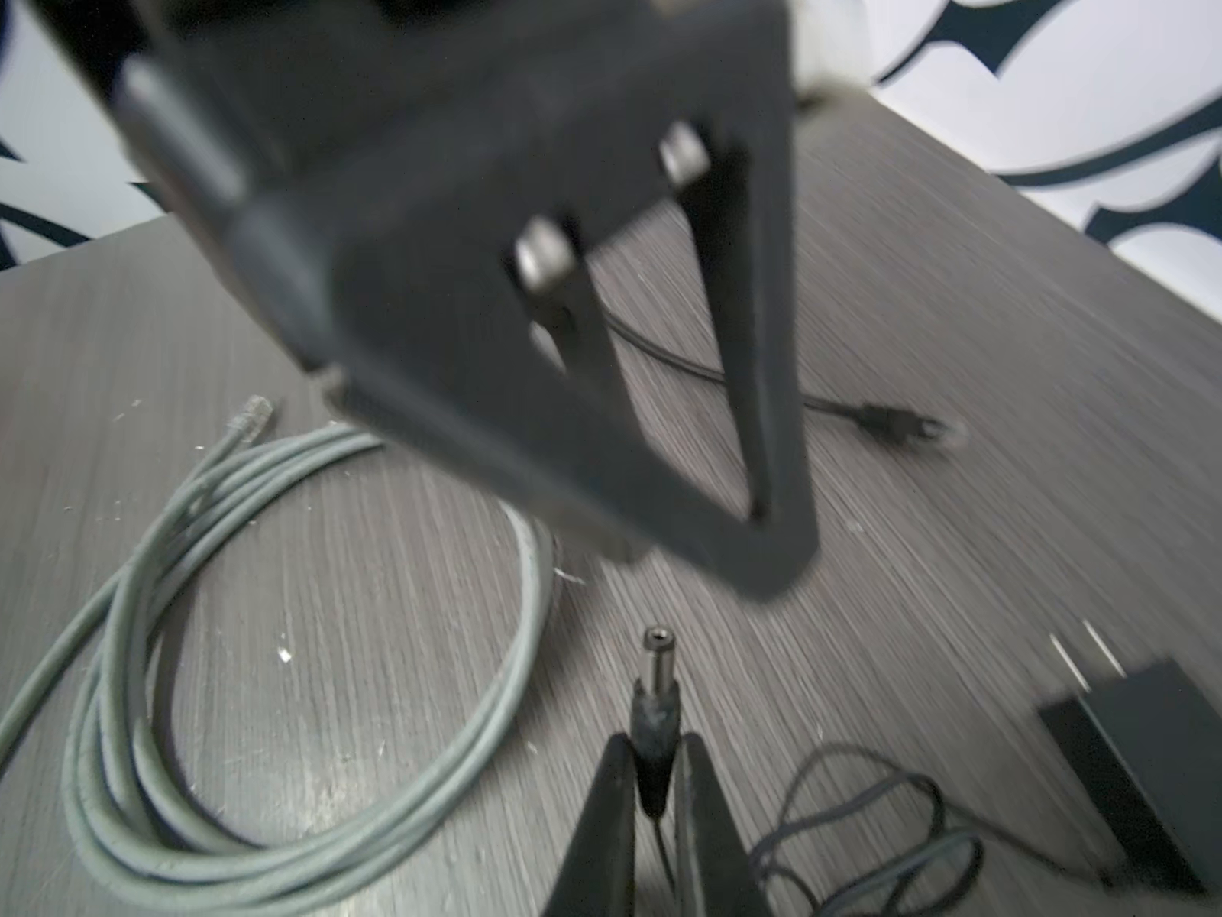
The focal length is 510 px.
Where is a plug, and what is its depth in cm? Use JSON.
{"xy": [1200, 816], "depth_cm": 13.8}
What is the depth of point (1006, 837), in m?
0.158
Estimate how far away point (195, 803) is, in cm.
18.7
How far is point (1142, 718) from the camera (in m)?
0.150
